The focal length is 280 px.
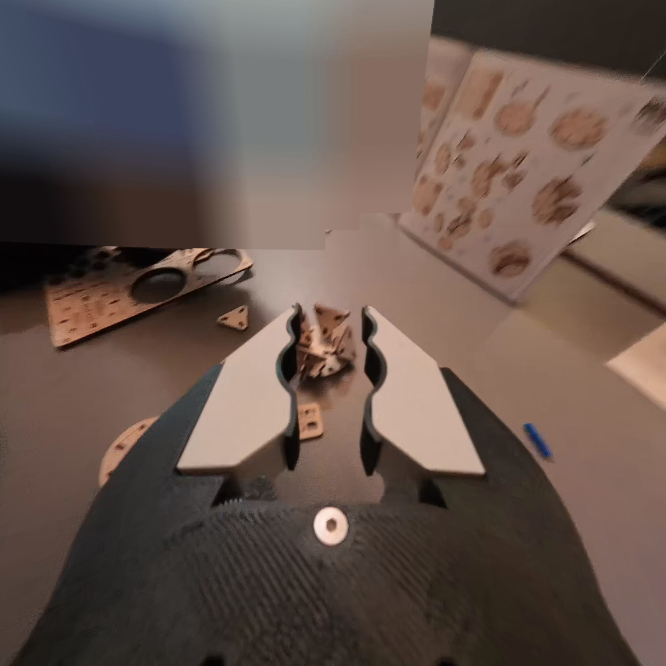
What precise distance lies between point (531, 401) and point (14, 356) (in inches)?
16.77

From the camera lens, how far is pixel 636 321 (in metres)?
0.287

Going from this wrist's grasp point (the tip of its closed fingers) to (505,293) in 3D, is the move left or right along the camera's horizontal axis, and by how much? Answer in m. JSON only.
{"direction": "right", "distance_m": 0.181}

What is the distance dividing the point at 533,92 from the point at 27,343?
1.593 ft

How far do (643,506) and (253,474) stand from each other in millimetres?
268

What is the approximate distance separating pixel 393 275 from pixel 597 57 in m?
0.230

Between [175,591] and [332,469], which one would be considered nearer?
[175,591]

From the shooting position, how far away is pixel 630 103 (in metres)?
0.204

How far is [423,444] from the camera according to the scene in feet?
0.224

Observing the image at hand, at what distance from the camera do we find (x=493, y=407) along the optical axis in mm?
223

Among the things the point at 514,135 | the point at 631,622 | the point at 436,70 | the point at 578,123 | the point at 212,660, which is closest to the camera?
the point at 212,660

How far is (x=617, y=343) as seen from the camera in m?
0.269

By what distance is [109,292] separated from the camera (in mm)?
272

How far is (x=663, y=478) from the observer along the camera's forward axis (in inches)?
7.74

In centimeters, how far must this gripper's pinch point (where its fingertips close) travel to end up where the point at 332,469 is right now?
11.4

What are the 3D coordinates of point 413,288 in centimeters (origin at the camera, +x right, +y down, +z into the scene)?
(8.8, -4.9, 30.3)

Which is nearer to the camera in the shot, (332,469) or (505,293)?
(332,469)

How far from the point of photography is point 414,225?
353 millimetres

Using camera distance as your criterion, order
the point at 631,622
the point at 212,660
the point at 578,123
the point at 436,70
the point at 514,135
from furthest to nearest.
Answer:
the point at 436,70 > the point at 514,135 > the point at 578,123 > the point at 631,622 > the point at 212,660

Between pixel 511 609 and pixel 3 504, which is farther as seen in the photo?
pixel 3 504

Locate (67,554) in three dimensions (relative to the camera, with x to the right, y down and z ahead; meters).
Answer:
(-0.148, 0.124, 0.156)

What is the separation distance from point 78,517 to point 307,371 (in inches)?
6.42

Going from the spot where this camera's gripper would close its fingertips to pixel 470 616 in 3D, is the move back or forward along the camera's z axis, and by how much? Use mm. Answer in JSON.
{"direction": "back", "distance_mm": 112}

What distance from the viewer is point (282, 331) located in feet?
0.362

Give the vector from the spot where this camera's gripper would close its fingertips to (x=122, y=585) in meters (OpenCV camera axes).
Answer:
(-0.032, 0.053, -0.110)

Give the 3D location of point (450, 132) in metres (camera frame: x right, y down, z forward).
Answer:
(0.126, -0.216, 0.301)

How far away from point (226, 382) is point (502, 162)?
1.059 ft
